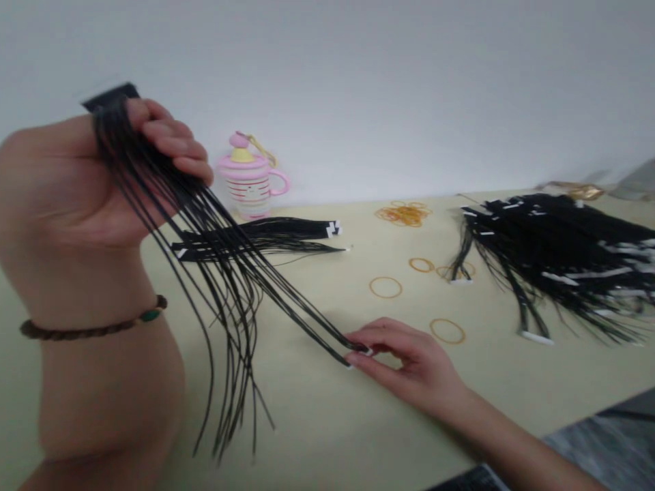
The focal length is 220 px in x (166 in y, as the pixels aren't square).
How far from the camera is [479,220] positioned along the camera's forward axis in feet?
1.792

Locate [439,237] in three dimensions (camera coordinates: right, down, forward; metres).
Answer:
(0.256, -0.025, 0.495)

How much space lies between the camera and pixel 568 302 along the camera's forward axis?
35.2cm

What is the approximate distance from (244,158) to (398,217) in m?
0.397

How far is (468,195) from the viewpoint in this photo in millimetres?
743

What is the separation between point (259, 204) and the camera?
46.7 cm

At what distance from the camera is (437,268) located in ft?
1.322

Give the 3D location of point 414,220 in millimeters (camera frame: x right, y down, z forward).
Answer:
(222, -86, 557)

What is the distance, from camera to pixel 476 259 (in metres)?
0.432

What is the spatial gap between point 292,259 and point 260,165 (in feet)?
0.818

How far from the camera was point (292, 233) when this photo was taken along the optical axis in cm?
45.9

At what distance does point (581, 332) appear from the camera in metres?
0.307

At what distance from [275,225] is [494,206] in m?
0.559

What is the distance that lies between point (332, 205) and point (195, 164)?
0.505m

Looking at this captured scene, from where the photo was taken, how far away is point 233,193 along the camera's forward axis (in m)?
0.446

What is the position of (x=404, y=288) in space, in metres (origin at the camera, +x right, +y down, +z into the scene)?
(0.126, 0.093, 0.359)
